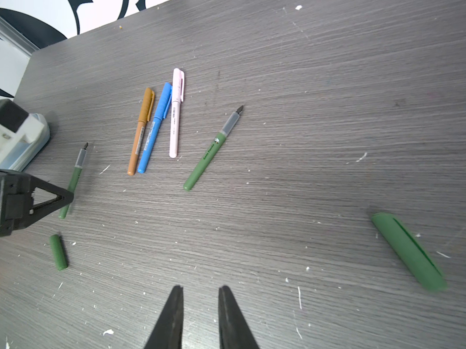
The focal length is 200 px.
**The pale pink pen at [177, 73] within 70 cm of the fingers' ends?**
yes

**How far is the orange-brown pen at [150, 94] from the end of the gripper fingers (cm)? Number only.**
30.9

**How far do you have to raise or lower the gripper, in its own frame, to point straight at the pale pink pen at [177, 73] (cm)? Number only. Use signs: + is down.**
-8.7

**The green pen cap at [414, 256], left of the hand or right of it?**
right

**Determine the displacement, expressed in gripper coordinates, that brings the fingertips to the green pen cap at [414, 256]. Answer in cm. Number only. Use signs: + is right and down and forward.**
15.8, 2.7, 5.0

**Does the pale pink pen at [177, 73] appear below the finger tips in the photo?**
no

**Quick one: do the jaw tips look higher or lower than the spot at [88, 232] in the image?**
lower

